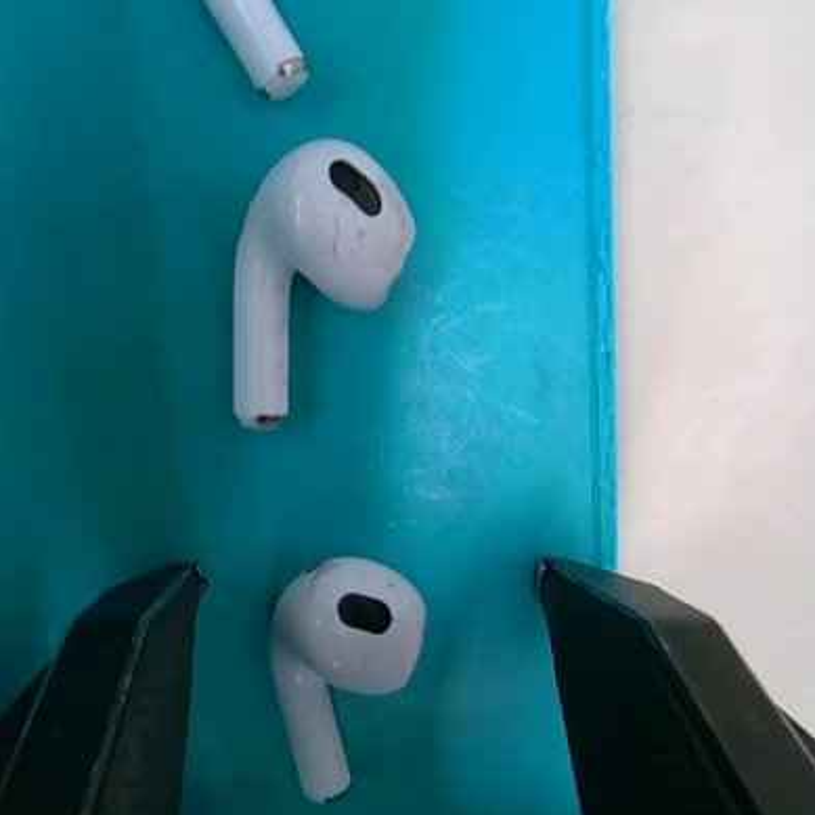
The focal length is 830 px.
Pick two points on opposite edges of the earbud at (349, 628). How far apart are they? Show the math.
Real span: about 2.5 cm
Edges: (289, 737), (384, 567)
Span in the image = sqrt((384 - 289)^2 + (737 - 567)^2) = 195 px
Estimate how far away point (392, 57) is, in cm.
9.4
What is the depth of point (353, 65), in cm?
9.4
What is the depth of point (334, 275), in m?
0.089
